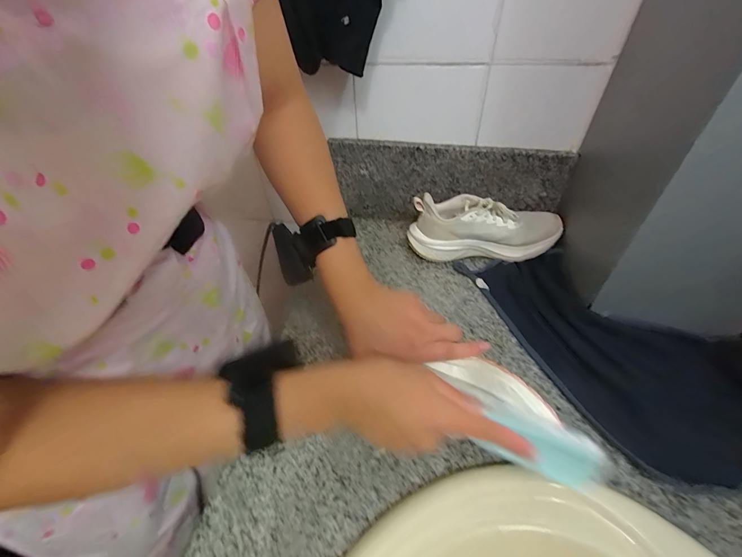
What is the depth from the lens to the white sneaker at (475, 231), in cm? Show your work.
Edges: (409, 226), (562, 233)
True size across the view ≈ 26.1 cm
Size in pixels = sqrt((562 - 409)^2 + (233 - 226)^2) = 153 px
Focal length ≈ 330 px
Distance = focal length * true size / size in pixels = 330 * 26.1 / 153 = 56.3 cm
